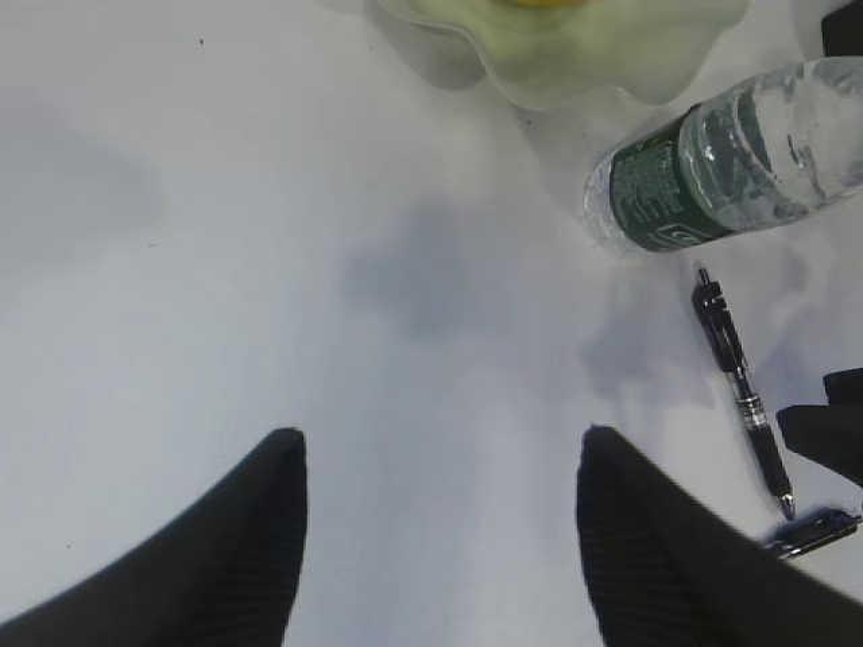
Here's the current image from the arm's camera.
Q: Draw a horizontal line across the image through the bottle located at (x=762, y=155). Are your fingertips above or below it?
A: below
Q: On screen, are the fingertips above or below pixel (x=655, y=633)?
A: above
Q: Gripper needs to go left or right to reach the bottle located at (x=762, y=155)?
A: right
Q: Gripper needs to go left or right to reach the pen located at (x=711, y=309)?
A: right
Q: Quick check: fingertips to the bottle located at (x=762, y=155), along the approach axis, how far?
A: ~15.3 centimeters
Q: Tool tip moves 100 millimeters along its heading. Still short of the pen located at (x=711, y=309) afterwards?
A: yes
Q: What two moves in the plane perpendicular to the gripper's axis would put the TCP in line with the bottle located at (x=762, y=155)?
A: right 12.0 centimeters; up 3.4 centimeters
